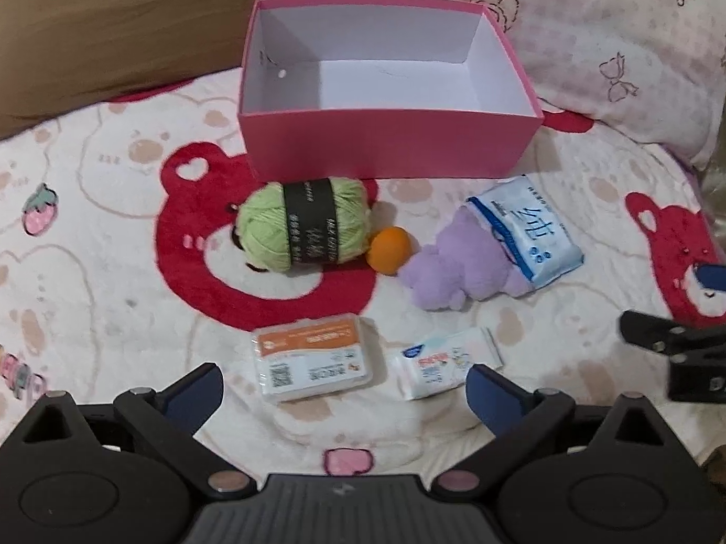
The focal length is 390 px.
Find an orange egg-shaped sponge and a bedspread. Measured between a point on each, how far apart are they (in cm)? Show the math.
Orange egg-shaped sponge: pixel (390, 249), depth ≈ 34.4 cm
Bedspread: pixel (81, 261), depth ≈ 33.5 cm
Gap across the image ≈ 30.6 cm
Depth gap = 34.4 - 33.5 = 0.9 cm
Total distance = sqrt(gap across the image^2 + depth gap^2) = sqrt(30.6^2 + 0.9^2) = 30.6 cm
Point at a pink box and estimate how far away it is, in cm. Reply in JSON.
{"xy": [355, 86], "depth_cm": 44.1}
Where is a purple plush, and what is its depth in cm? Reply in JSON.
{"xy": [466, 263], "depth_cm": 33.6}
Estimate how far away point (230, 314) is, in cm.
33.2
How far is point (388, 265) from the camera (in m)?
0.347
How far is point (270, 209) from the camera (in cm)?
32.6
